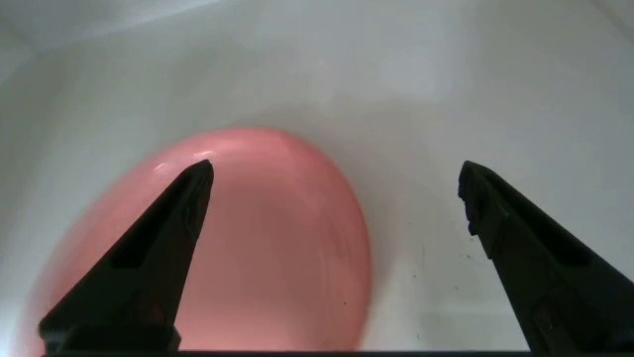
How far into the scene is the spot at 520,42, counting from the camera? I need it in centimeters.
19.2 centimeters.
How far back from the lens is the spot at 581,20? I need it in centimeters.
18.6 centimeters.
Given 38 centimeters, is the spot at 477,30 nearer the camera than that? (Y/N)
Y.
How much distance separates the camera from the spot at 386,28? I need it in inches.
9.4 inches.
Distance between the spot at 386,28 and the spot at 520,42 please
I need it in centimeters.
9.0 centimeters.
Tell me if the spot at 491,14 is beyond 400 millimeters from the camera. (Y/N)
N.
